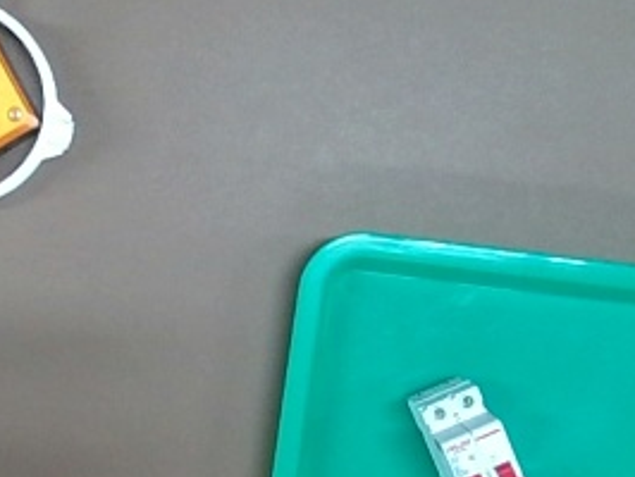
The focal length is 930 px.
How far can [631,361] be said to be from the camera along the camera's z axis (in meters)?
0.61

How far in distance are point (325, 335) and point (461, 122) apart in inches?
5.93

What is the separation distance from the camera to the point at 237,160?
57.4 cm

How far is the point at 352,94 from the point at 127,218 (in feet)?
0.51

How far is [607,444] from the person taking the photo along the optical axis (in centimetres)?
60.6

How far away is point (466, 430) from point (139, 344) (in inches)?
7.96

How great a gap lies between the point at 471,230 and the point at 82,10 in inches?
10.65

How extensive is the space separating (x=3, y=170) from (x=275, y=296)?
0.606ft

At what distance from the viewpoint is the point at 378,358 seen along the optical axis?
58.7 cm

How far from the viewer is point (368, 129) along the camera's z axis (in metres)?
0.58

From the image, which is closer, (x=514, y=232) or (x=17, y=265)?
(x=17, y=265)

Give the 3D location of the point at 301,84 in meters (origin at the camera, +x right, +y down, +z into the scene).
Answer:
(-0.011, -0.091, 0.577)

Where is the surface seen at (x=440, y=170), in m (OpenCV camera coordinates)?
(0.072, -0.039, 0.589)

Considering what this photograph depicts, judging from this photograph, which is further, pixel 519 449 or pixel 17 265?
pixel 519 449

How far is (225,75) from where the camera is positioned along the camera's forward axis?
57.1 cm

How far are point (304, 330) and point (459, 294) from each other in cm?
10.4

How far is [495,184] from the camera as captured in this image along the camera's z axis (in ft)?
1.95

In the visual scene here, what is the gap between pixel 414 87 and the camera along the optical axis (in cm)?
58.5

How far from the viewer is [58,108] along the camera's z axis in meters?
0.55

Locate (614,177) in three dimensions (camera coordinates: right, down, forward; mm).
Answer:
(175, -34, 602)
